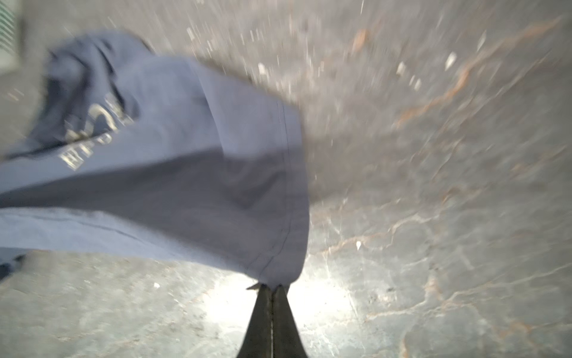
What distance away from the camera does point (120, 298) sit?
0.874 ft

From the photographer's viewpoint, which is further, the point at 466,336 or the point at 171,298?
the point at 171,298

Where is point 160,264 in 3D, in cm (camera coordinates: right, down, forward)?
(-14.7, 10.3, 25.9)

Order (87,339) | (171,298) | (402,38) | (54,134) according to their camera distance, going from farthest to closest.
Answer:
1. (54,134)
2. (87,339)
3. (171,298)
4. (402,38)

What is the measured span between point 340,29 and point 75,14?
432 mm

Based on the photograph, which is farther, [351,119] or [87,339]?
[87,339]

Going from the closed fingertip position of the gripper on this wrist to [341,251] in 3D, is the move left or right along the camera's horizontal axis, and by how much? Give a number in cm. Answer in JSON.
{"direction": "right", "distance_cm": 7.4}

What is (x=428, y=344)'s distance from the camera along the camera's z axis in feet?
0.633

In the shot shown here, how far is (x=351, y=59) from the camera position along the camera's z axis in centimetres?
23.3

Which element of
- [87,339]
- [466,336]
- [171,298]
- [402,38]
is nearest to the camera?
[466,336]

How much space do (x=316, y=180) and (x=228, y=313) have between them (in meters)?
0.178

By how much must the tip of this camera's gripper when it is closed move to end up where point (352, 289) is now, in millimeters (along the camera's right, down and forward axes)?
(84, 59, 116)

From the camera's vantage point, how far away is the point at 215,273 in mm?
243

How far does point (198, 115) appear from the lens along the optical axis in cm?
26.1

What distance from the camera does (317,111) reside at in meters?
0.236

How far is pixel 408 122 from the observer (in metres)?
0.215

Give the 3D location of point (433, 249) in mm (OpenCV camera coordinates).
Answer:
(159, 66, 199)

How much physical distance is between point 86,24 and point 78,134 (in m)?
0.181

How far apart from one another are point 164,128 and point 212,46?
0.123 meters

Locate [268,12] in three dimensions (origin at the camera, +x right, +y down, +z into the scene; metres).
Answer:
(-0.008, -0.203, 0.261)

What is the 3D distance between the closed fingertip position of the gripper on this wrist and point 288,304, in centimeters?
1.8

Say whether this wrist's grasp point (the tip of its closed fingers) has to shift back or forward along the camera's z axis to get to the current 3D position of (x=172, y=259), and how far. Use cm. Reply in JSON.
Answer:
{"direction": "forward", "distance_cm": 10.5}

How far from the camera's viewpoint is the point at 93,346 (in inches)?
10.58

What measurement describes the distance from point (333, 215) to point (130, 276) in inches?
10.80

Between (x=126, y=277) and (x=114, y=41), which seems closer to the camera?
(x=126, y=277)

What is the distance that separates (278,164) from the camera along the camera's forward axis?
237 millimetres

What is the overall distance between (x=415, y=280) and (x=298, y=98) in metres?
0.222
